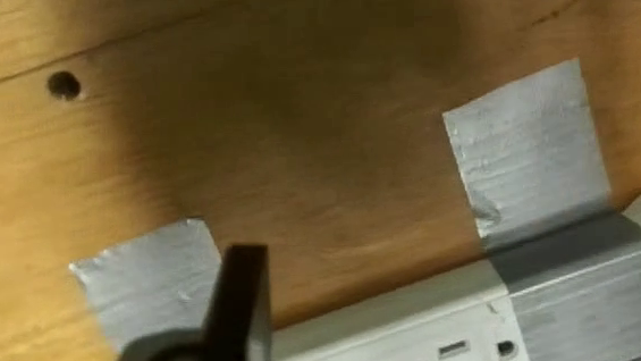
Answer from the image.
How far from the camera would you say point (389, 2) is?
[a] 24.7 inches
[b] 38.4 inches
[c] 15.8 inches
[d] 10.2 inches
[d] 10.2 inches
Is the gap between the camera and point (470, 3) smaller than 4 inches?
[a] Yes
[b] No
[b] No
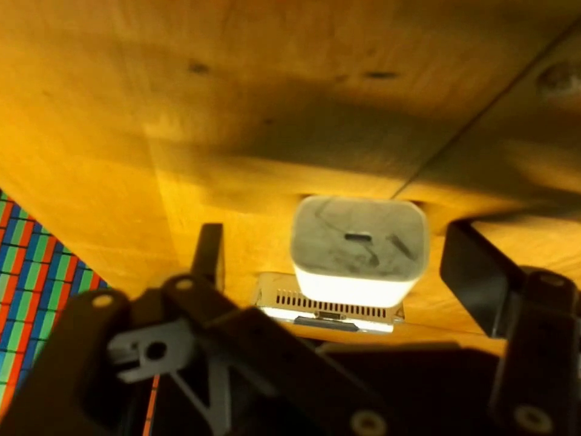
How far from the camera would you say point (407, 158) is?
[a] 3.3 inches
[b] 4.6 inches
[b] 4.6 inches
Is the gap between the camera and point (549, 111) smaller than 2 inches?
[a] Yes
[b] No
[b] No
